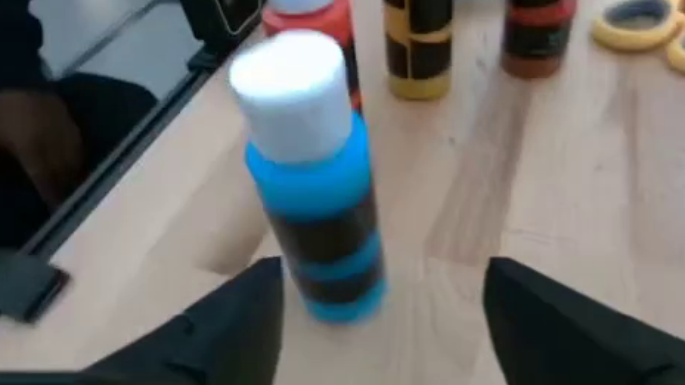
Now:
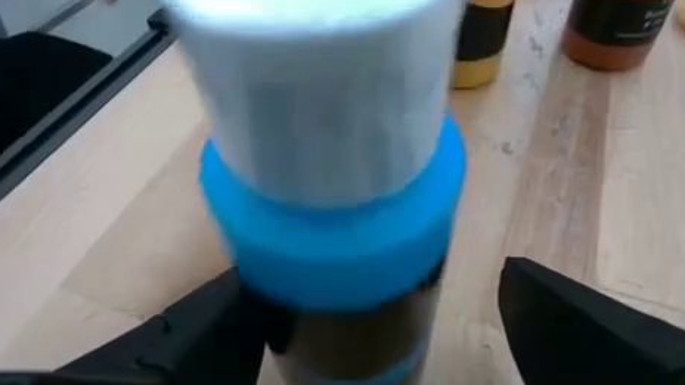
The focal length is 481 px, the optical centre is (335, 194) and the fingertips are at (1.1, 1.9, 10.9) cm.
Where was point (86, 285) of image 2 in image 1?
[166, 253]
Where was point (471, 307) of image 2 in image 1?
[419, 250]
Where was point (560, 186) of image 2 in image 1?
[487, 165]
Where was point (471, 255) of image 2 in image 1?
[421, 217]
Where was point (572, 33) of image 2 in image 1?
[504, 51]
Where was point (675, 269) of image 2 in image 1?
[559, 214]
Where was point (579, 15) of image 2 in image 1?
[506, 38]
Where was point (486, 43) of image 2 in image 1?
[434, 66]
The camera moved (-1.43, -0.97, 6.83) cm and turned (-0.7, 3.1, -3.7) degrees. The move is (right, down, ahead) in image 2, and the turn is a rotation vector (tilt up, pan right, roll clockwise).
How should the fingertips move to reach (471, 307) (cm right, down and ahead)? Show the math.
In image 1: (419, 250)
Lens distortion: small
Without the rotation = (419, 250) rotated by (0.7, -3.1, 3.7) degrees = (389, 248)
Parallax in x = 389 - 471 = -82 px
Pixels from centre = 389 - 335 = 54 px
Depth = (focal length · move right - pixels from centre · move ahead) / parallax = (481 · (-1.43) - 54 · 6.83) / (-82) = (-687.83 - 368.82) / (-82) = -1056.65 / (-82) = 12.9 cm
Right of the camera = (x - centre x) · depth / focal length = (471 - 335) · 12.9 / 481 = 3.6 cm
Down from the camera = (y - centre y) · depth / focal length = (307 - 194) · 12.9 / 481 = 3.0 cm
From the fingertips = (right, down, depth) - fingertips = (3.6, 3.0, 12.9) - (1.1, 1.9, 10.9) = (2.5, 1.1, 2.0) cm
Between the fingers? no
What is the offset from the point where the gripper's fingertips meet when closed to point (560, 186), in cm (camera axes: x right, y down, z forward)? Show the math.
In image 1: (487, 165)
Lens distortion: small
Without the rotation = (487, 165) rotated by (0.7, -3.1, 3.7) degrees = (461, 168)
Parallax in x = 461 - 560 = -99 px
Pixels from centre = 461 - 335 = 126 px
Depth = (focal length · move right - pixels from centre · move ahead) / parallax = (481 · (-1.43) - 126 · 6.83) / (-99) = (-687.83 - 860.58) / (-99) = -1548.41 / (-99) = 15.6 cm
Right of the camera = (x - centre x) · depth / focal length = (560 - 335) · 15.6 / 481 = 7.3 cm
Down from the camera = (y - centre y) · depth / focal length = (186 - 194) · 15.6 / 481 = -0.3 cm
From the fingertips = (right, down, depth) - fingertips = (7.3, -0.3, 15.6) - (1.1, 1.9, 10.9) = (6.2, -2.2, 4.7) cm
Between the fingers? no
